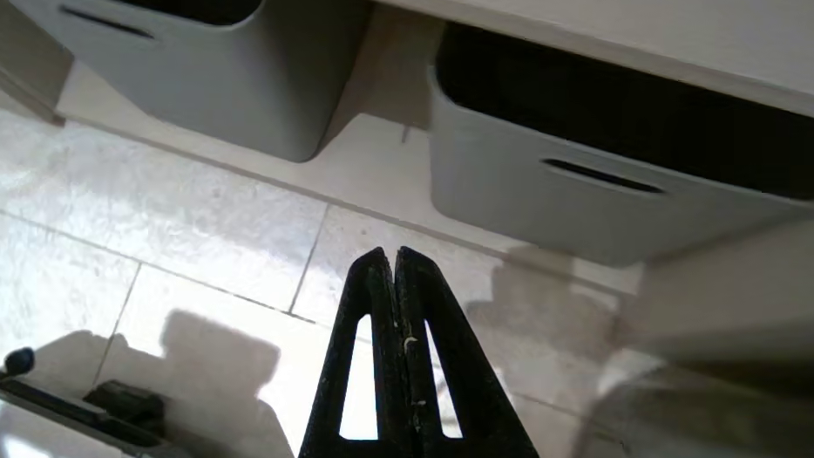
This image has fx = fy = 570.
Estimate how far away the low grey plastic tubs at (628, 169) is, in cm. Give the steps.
Real size ≈ 23.2 cm
Endpoints: (432, 117), (796, 214)
Apparent size = √((796 - 432)² + (214 - 117)²) = 377 px
Depth = focal length · real size / apparent size = 570 · 23.2 / 377 = 35.1 cm
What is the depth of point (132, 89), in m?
0.594
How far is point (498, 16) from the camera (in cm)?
25.4
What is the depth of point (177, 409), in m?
0.687
